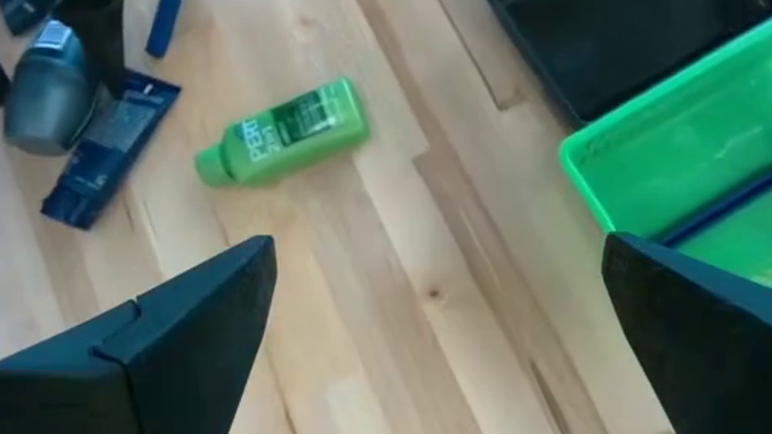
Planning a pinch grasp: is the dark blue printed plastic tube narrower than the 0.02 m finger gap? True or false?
false
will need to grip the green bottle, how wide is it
roughly 0.036 m
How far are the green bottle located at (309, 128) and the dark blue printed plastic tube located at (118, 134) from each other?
roughly 0.124 m
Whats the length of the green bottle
roughly 0.100 m
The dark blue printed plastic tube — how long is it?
roughly 0.100 m
